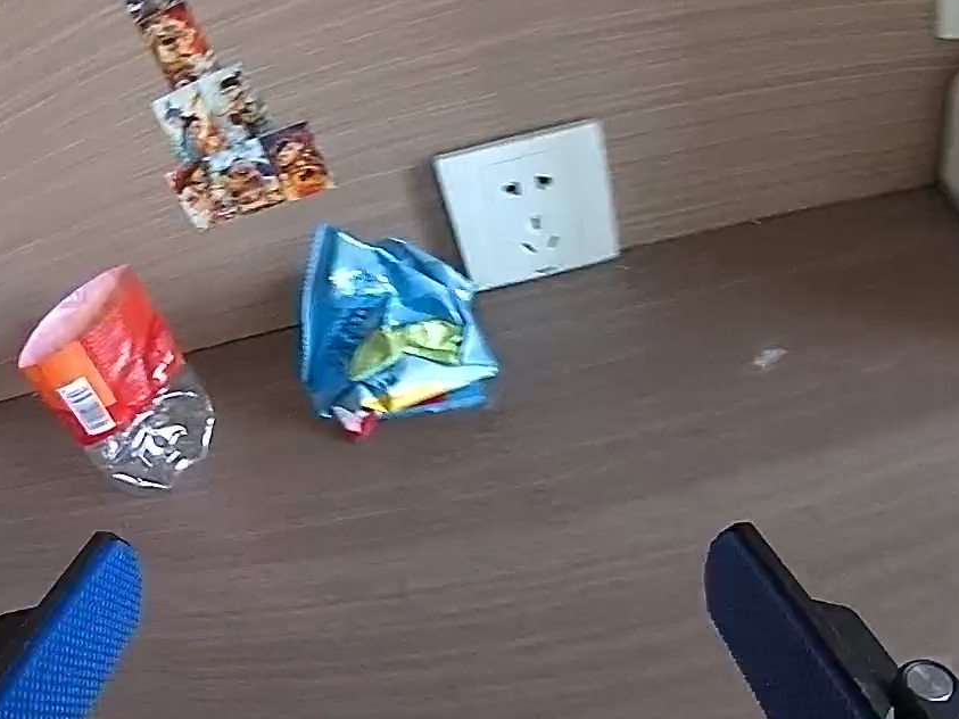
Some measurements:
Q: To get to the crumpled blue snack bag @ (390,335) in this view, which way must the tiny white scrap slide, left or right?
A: Left
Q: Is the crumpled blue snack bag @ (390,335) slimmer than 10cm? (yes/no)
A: Yes
